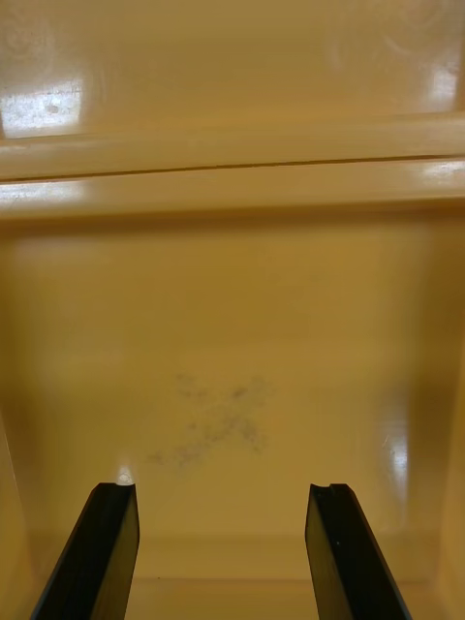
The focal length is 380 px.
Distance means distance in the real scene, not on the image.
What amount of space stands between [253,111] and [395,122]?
0.084 metres

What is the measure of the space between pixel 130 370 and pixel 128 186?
0.423 ft

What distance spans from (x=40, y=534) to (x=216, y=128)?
30.3 centimetres

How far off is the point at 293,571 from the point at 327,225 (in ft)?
0.825

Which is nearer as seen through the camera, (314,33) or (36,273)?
(314,33)

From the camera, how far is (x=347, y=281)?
0.224 meters

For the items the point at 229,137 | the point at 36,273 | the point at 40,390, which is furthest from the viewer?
the point at 40,390

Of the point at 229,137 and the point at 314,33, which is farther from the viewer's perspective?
the point at 314,33

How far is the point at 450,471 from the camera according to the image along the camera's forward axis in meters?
0.252

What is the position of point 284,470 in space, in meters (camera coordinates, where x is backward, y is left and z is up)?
(-0.259, -0.041, -0.109)

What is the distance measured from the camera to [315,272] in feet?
0.733

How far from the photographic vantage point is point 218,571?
284 millimetres

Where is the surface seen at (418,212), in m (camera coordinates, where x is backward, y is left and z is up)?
(-0.213, -0.109, 0.054)

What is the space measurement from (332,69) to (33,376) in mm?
252

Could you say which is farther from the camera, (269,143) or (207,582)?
(207,582)

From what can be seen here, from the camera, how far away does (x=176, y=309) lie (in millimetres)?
233

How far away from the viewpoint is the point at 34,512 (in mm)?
276

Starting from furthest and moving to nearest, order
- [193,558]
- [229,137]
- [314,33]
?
[193,558] > [314,33] > [229,137]

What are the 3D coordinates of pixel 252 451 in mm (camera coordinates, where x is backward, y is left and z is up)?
(-256, -19, -95)

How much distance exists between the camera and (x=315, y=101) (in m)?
0.200

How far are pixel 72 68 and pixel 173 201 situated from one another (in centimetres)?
11.3

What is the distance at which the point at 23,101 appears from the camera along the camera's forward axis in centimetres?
20.5

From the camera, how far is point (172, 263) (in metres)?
0.226
